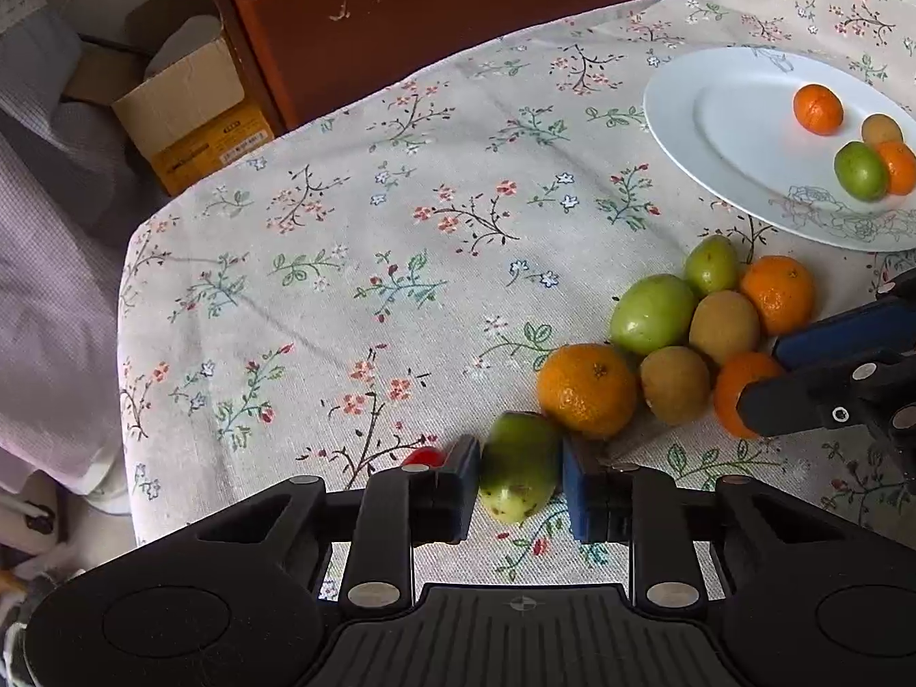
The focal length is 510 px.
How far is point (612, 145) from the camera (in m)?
0.28
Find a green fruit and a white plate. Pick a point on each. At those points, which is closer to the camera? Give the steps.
Green fruit: pixel (651, 318), depth ≈ 18.3 cm
White plate: pixel (719, 108), depth ≈ 28.3 cm
Compare the depths: 18.3 < 28.3
Answer: green fruit
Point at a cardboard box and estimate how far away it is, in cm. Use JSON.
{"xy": [191, 120], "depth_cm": 37.0}
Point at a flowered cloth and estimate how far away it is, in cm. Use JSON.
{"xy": [343, 303], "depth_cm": 22.7}
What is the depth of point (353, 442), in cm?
18.7
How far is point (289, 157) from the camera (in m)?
0.30
